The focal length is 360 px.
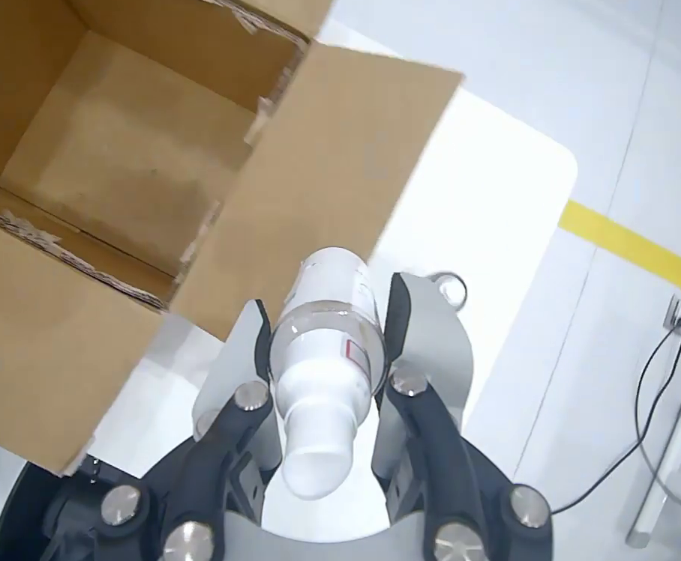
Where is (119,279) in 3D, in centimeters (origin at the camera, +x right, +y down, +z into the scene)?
(-17.9, 0.3, 28.7)

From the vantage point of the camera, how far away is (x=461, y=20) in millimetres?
1197

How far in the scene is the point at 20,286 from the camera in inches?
9.58

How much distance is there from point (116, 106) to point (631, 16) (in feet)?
5.812

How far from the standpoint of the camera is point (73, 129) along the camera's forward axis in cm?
41.6

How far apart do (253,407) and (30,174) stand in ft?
1.626

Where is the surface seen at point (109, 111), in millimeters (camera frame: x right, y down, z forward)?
(-277, -197, 421)

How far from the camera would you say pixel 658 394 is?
107.9 centimetres

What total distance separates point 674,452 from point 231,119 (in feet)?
4.830

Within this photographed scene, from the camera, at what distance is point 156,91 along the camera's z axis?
42.8cm

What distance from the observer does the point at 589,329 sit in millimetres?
1062

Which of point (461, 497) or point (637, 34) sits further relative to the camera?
point (637, 34)

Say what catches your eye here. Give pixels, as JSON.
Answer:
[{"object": "small bottle", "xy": [329, 352]}]

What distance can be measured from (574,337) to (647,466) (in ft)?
1.516

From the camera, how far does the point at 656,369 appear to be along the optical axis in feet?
3.566

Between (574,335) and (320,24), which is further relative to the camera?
(574,335)

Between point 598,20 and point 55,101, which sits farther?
point 598,20

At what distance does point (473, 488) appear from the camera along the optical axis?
0.067 metres
